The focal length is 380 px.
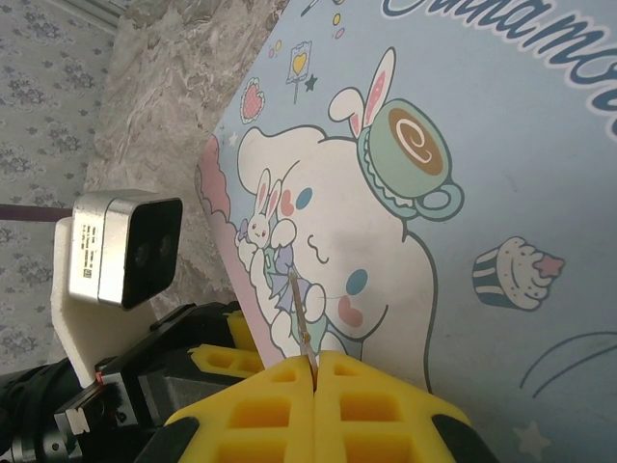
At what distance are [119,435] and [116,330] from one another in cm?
4.3

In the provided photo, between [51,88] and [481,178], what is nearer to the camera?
[481,178]

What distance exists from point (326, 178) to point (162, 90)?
39.2 centimetres

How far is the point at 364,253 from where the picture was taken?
10.3 cm

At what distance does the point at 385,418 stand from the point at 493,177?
0.181 ft

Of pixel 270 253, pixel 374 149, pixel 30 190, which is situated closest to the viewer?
pixel 374 149

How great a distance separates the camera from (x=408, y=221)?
96mm

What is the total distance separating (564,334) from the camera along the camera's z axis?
68mm

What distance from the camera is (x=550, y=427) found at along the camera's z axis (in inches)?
2.63

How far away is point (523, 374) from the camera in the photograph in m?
0.072

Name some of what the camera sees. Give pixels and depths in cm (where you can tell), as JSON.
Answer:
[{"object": "printed lid", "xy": [482, 174], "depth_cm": 8.4}, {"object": "key", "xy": [300, 313]}]

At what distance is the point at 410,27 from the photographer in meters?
0.102

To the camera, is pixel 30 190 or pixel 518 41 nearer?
pixel 518 41

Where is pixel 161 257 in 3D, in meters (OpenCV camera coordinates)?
(-0.064, 0.011, 0.162)

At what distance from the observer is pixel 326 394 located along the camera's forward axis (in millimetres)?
71

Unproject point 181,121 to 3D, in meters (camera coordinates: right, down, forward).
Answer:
(-0.130, -0.113, 0.382)

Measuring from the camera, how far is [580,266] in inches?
2.68

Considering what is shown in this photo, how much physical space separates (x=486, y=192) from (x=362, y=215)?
3.4 centimetres
